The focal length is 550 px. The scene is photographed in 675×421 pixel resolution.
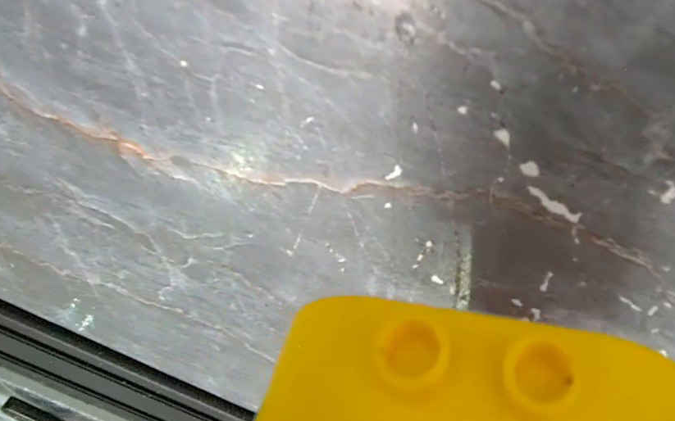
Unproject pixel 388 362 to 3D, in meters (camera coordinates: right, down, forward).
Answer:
(0.007, 0.019, 0.074)

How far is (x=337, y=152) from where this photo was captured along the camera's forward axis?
0.124 m

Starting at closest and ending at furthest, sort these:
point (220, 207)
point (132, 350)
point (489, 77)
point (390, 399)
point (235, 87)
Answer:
point (390, 399)
point (489, 77)
point (235, 87)
point (220, 207)
point (132, 350)

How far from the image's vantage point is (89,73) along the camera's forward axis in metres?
0.136

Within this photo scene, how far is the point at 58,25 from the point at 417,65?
3.03 inches

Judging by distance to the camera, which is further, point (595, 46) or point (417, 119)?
point (417, 119)

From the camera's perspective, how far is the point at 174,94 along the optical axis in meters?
0.131

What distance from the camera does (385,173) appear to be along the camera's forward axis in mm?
123

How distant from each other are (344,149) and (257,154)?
0.022 m

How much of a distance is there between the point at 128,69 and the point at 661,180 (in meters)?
0.113

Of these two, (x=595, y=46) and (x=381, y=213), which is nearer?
(x=595, y=46)

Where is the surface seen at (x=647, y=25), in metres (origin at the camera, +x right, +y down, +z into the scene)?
(0.049, -0.028, 0.079)

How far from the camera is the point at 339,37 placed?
10.4cm

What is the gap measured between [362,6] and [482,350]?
0.195 ft

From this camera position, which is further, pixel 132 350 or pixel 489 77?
pixel 132 350

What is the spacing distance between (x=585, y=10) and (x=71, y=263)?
180 mm

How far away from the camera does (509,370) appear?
0.218 ft

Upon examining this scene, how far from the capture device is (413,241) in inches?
5.31

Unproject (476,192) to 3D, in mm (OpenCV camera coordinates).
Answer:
(31, -4, 116)

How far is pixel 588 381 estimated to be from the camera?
6.4cm

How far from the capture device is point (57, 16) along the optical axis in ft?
0.419

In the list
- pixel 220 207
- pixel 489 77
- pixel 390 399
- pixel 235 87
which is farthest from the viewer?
pixel 220 207
